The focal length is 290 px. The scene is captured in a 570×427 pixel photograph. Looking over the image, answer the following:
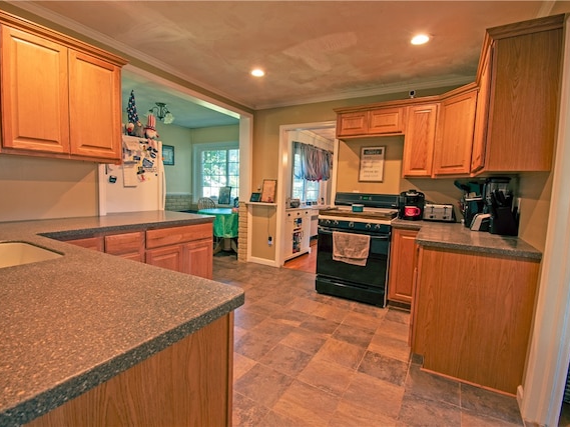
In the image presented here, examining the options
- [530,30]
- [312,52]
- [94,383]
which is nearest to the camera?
[94,383]

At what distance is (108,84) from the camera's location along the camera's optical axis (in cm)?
227

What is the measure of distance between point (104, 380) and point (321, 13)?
2.41 m

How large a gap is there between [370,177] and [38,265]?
3392mm

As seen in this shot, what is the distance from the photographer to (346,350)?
88.2 inches

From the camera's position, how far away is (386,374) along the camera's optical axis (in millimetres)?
1975

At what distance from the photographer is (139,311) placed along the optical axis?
69cm

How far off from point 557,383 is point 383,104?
2.74m

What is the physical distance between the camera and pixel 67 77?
79.9 inches

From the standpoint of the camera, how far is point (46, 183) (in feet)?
7.45

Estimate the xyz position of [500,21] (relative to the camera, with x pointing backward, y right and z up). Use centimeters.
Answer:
(-217, 157, 141)

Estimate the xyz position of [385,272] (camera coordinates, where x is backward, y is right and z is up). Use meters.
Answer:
(-3.03, 1.03, -0.61)

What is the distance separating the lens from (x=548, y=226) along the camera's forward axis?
1.55 meters

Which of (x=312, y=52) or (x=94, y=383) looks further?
(x=312, y=52)

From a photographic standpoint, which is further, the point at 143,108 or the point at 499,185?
the point at 143,108

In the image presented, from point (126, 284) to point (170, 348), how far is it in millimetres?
309

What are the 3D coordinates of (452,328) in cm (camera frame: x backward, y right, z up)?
(-193, 109, -75)

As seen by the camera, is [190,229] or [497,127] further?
[190,229]

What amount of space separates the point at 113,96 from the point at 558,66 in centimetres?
295

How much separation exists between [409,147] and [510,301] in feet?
6.07

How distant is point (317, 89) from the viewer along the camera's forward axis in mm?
3702

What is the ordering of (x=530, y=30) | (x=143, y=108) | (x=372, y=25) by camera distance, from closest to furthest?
(x=530, y=30)
(x=372, y=25)
(x=143, y=108)

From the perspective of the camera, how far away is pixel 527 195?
2.01 metres
